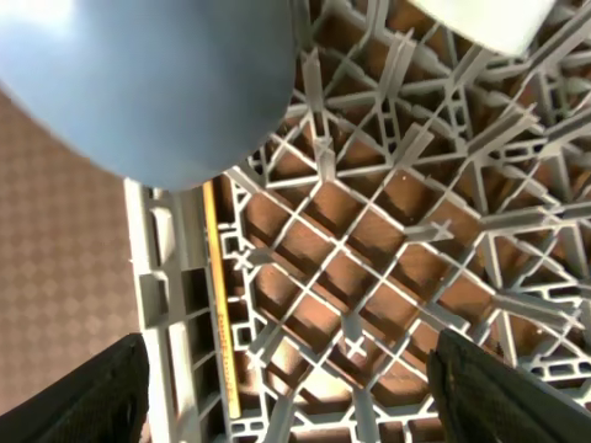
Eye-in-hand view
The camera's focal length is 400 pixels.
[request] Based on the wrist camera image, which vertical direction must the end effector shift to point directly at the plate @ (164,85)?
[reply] up
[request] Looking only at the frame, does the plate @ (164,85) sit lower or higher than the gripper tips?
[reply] higher
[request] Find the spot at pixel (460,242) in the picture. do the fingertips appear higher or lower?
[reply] lower
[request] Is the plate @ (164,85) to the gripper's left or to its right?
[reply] left
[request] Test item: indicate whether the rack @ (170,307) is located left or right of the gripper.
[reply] left
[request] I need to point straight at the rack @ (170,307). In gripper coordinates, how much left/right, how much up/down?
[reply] left: 6.7 cm, then down: 7.4 cm
